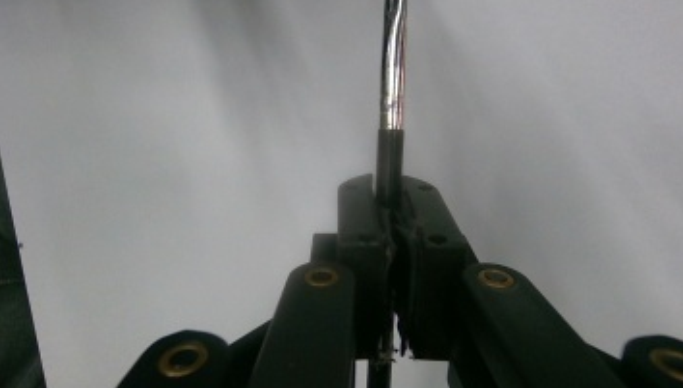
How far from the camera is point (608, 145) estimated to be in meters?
0.19

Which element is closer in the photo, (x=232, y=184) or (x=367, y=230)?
(x=367, y=230)

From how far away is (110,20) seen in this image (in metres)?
0.23

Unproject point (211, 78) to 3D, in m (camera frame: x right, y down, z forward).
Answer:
(-0.068, -0.060, 0.218)

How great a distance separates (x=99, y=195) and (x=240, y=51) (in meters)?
0.10

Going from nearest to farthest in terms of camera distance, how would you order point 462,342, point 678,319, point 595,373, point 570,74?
point 595,373 < point 462,342 < point 678,319 < point 570,74

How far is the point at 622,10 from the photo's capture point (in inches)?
8.26

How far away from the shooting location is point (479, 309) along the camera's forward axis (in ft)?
0.21

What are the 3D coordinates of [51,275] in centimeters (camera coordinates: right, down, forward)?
(-13.8, 3.9, 19.9)

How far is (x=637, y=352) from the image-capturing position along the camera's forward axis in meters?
0.06

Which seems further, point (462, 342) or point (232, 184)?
point (232, 184)

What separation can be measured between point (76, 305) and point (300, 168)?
12.2 cm

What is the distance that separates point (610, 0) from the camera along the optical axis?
21.1 cm

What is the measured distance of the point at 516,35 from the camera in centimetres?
21.1

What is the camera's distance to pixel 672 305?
0.571 feet

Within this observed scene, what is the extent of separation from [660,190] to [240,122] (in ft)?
0.65

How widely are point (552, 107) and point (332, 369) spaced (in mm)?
190

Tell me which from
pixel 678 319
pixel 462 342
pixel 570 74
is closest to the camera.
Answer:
pixel 462 342

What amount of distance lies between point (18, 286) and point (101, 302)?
11.4 cm

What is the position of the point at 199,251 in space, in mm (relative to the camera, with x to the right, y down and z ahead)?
(-66, 27, 196)

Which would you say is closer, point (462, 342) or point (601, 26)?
point (462, 342)

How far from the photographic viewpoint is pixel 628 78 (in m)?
0.20

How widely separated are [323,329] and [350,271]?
16 millimetres
